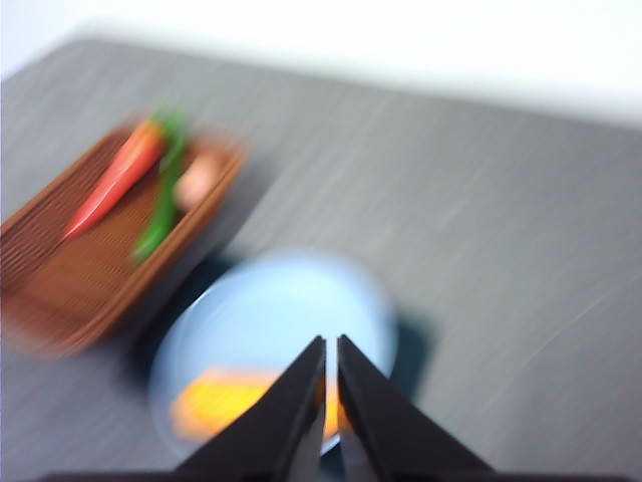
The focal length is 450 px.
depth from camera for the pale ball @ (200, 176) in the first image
539 mm
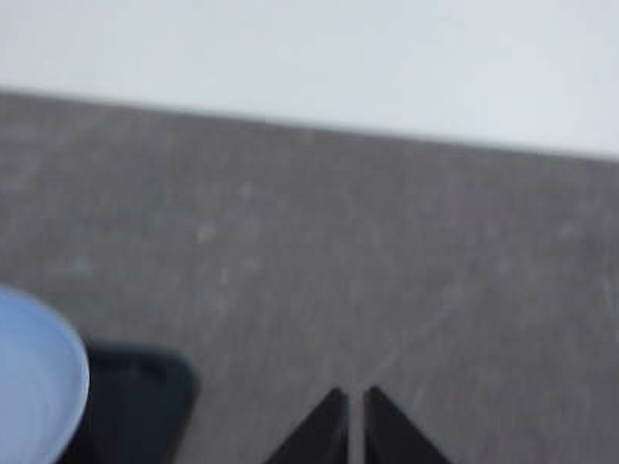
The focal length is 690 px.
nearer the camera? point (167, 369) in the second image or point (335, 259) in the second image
point (167, 369) in the second image
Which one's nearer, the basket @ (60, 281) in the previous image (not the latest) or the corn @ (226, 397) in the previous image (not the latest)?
the corn
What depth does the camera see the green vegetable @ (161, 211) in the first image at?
521 mm
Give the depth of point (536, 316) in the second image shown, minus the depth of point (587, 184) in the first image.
-152 mm
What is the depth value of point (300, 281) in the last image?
441 mm
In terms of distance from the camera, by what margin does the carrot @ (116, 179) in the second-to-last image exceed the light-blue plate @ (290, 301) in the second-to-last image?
73 mm
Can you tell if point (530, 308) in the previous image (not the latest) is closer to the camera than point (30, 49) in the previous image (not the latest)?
yes
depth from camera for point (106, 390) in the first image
419 mm
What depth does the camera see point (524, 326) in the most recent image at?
416 mm
